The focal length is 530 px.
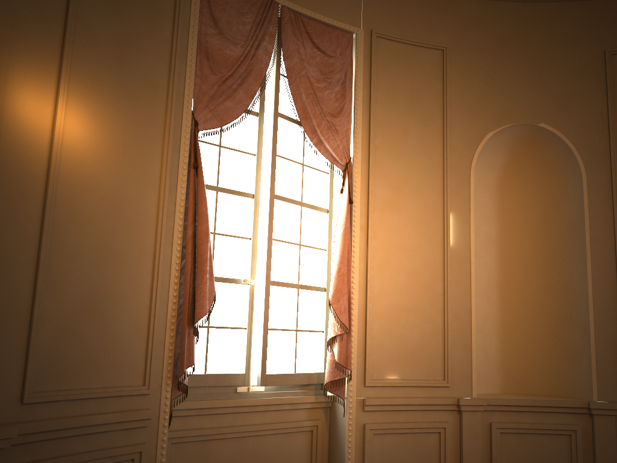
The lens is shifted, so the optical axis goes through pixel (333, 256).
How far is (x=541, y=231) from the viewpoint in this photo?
4.74 m

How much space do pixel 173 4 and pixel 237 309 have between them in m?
1.99

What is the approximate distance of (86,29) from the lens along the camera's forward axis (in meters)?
2.81

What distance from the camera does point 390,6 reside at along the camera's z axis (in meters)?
4.44

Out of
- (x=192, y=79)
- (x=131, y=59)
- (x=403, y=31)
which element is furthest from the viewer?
(x=403, y=31)

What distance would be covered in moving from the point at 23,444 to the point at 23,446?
0.03 feet

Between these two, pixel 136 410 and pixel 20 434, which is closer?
pixel 20 434

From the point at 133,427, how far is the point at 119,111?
1721 mm

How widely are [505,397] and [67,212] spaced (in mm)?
3389

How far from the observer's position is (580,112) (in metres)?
4.48

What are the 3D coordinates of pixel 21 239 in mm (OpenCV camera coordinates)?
(-1425, -76, 2446)

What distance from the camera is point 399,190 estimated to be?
166 inches

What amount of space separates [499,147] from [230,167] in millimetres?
2425

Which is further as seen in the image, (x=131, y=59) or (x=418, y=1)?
(x=418, y=1)

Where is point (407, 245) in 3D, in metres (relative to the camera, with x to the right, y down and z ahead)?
(0.58, -0.08, 4.18)

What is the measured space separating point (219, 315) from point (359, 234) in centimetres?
120

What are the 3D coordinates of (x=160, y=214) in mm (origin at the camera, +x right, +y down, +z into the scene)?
(-1001, -239, 3100)

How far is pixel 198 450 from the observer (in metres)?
3.41

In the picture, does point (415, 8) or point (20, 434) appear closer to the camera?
point (20, 434)

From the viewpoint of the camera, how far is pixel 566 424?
13.5 feet

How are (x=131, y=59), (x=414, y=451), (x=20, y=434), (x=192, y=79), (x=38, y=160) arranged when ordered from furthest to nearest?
(x=414, y=451) > (x=192, y=79) > (x=131, y=59) > (x=38, y=160) > (x=20, y=434)

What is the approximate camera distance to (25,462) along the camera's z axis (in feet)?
7.91

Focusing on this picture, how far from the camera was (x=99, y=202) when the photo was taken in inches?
111
